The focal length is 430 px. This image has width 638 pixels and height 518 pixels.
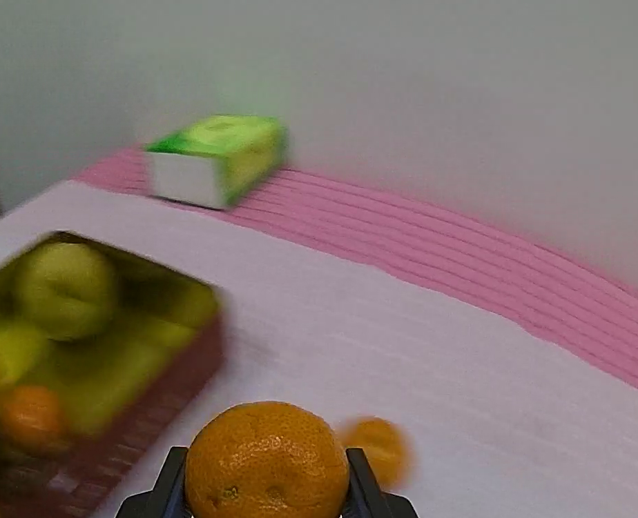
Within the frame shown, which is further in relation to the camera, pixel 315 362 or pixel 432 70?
pixel 432 70

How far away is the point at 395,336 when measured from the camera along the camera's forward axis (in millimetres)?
280

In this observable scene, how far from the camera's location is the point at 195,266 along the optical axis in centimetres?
33.2

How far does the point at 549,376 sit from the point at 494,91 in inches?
10.18

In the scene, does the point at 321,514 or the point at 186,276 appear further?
the point at 186,276

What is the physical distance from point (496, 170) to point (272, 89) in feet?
0.837

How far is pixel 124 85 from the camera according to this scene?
545 mm

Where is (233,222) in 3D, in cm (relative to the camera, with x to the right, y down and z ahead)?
(-7.9, -3.5, 39.4)

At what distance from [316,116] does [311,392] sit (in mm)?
324

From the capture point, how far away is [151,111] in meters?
0.550

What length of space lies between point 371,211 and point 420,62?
162mm

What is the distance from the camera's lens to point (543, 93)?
1.107 feet

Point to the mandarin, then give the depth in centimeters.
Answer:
[267,480], 8.5 centimeters

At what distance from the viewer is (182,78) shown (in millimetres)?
500

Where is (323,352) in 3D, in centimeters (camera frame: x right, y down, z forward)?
(0.3, 5.9, 26.3)

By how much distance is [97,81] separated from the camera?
560 millimetres

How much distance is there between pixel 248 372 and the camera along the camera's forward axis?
0.246 meters

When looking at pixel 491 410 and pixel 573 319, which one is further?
pixel 573 319
